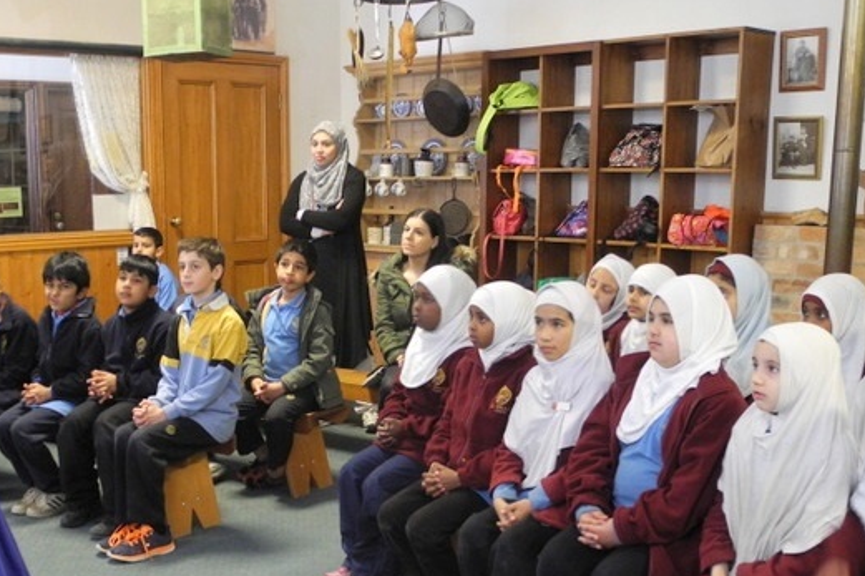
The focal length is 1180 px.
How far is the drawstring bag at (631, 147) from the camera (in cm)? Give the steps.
Edges: (608, 157), (660, 157)
True span ≈ 27.6 cm
Apparent span = 660 - 608 = 52 px
Distance from the camera = focal length * true span / apparent span = 1180 * 27.6 / 52 = 626.3 cm
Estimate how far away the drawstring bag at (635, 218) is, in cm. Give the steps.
Edges: (646, 194), (647, 243)
True span ≈ 25.7 cm
Apparent span = sqrt((647 - 646)^2 + (243 - 194)^2) = 49 px
Distance from the camera = focal length * true span / apparent span = 1180 * 25.7 / 49 = 618.9 cm
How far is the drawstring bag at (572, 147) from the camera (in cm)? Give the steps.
Edges: (575, 121), (574, 168)
True span ≈ 26.2 cm
Apparent span = sqrt((575 - 574)^2 + (168 - 121)^2) = 47 px
Distance from the camera = focal length * true span / apparent span = 1180 * 26.2 / 47 = 657.8 cm
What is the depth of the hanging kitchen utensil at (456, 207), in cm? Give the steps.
Edges: (450, 181), (469, 236)
True span ≈ 35.6 cm
Apparent span = sqrt((469 - 450)^2 + (236 - 181)^2) = 58 px
Distance from the camera = focal length * true span / apparent span = 1180 * 35.6 / 58 = 724.3 cm
